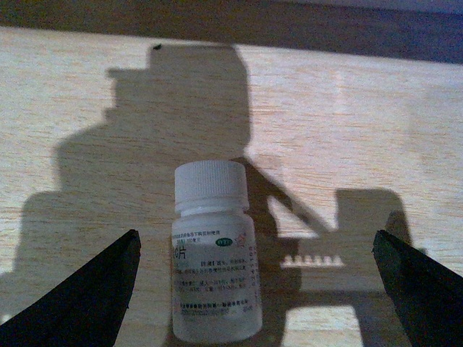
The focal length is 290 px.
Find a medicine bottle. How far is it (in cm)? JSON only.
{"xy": [215, 287], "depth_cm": 8.9}
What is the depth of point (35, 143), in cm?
12.7
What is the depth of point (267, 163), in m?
0.13
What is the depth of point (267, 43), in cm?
14.4
